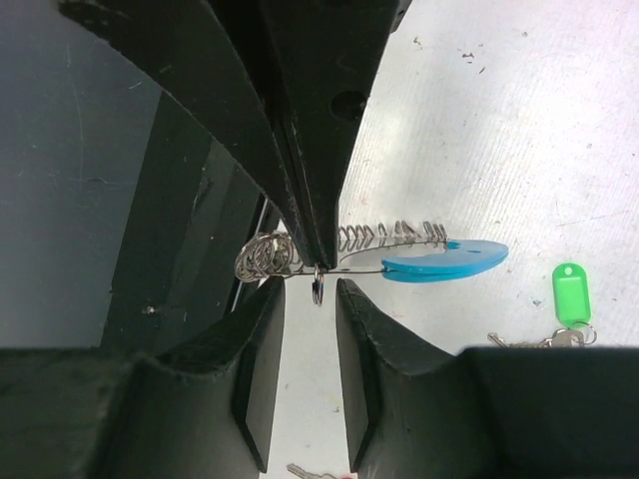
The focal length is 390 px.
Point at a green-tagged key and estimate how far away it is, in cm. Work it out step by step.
Location: (571, 296)
Endpoints: (567, 263), (575, 326)
Span in the image = √((575 − 567)² + (326 − 263)²) = 64 px
Physical span ≈ 4.8 cm
Distance = focal length × physical span ÷ span in the image = 390 × 4.8 ÷ 64 = 29.2 cm
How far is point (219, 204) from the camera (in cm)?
37.5
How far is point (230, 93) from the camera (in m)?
0.080
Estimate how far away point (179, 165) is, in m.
0.385
